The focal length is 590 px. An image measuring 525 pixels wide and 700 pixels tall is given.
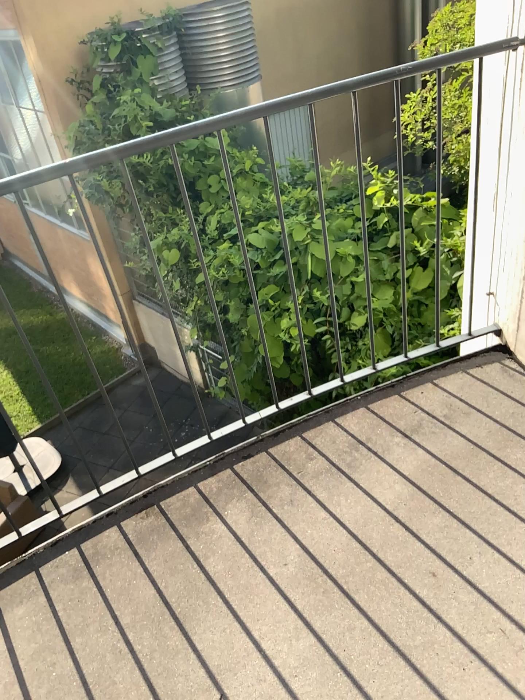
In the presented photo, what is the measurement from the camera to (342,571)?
5.04 ft

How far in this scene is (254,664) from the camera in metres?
1.37

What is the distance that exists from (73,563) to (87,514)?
17 centimetres

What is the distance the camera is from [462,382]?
80.3 inches

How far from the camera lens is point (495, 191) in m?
1.95

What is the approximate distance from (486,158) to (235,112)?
97cm

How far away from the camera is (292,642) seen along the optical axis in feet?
4.60

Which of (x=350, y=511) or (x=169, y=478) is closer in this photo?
(x=350, y=511)

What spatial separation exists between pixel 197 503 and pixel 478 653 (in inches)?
33.9

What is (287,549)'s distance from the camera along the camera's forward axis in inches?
63.5

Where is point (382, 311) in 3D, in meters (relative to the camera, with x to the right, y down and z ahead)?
(0.86, -0.26, 4.23)

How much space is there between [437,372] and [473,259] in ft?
1.62

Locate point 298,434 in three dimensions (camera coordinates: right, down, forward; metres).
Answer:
(0.12, 0.29, 1.96)

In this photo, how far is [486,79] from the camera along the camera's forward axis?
189 cm

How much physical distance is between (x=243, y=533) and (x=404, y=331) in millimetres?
2766

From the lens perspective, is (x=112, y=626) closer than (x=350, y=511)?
Yes

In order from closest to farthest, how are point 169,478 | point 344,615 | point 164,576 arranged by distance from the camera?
1. point 344,615
2. point 164,576
3. point 169,478

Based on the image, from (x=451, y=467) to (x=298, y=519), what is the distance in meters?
0.48

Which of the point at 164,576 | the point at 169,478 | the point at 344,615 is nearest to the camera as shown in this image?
the point at 344,615

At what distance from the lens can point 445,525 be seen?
5.24ft

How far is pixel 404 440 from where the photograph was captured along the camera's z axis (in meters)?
1.87

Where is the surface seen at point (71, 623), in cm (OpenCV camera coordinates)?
(-50, 72, 153)
